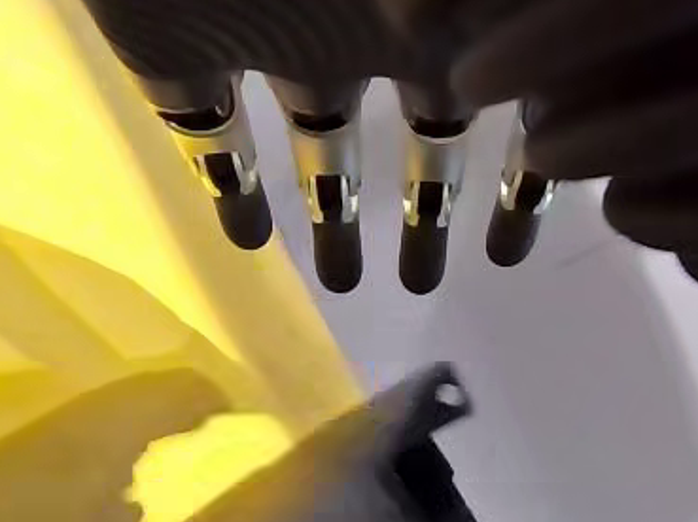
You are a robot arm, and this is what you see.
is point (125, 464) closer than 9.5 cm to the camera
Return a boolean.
false

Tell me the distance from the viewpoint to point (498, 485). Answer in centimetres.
57.9

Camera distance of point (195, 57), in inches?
3.3

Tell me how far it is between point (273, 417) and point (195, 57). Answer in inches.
5.3

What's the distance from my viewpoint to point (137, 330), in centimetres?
16.3

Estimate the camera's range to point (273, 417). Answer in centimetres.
19.5

